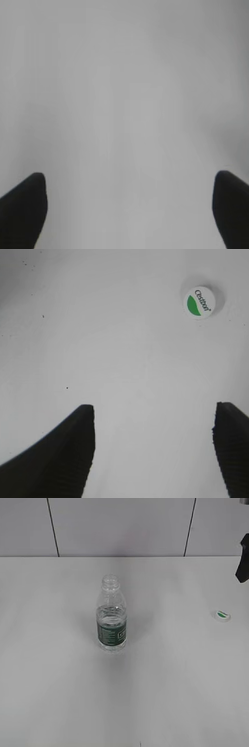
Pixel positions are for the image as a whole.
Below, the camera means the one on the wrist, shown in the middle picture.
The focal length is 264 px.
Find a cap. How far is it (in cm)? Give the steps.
Location: (199, 301)
Opposite edges: (189, 290), (212, 313)
Span in pixels = √((212 - 189)² + (313 - 290)²) = 33 px
Real span ≈ 3.0 cm
Depth = focal length × real span / span in pixels = 264 × 3.0 / 33 = 24.0 cm
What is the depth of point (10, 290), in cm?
27.8
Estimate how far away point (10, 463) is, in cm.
7.5
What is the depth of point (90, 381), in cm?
28.7
